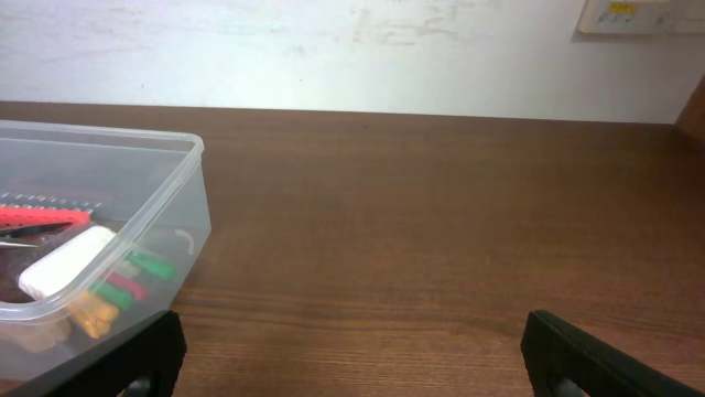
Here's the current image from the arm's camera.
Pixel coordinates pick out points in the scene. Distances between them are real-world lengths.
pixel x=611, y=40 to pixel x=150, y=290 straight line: 0.697 meters
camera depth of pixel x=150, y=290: 0.257 meters
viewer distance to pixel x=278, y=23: 0.541 meters
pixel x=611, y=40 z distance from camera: 0.549 meters
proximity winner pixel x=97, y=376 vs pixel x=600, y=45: Pixel x=97, y=376
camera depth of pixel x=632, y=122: 0.621 meters
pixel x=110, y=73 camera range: 0.584 meters
